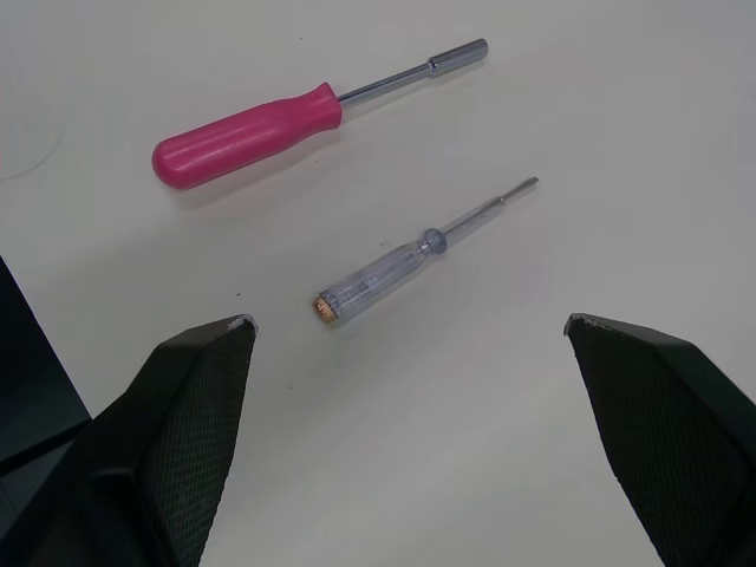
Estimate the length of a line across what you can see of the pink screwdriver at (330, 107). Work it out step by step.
Actual size ≈ 18.2 cm
Edges: (155, 172), (487, 50)
Size in pixels = sqrt((487 - 155)^2 + (172 - 50)^2) = 354 px
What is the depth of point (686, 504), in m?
0.065
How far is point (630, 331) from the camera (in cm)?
8.4
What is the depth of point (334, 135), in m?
0.239
